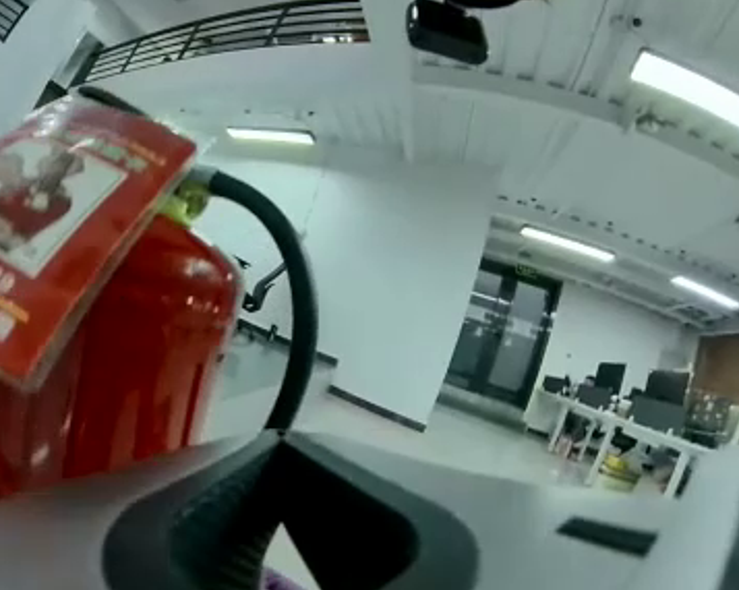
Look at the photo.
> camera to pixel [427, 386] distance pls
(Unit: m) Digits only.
3.09
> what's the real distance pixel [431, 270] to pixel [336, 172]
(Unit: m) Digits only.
1.49
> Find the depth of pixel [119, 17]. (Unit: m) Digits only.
2.94
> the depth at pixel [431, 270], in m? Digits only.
3.17
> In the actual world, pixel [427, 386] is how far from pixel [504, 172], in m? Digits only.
2.30
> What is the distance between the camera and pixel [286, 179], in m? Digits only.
3.40
